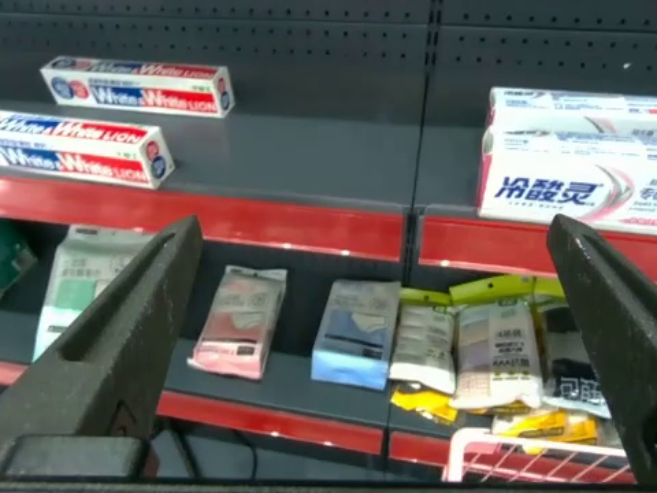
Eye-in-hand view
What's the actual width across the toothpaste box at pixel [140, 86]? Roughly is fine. 2 inches or so.
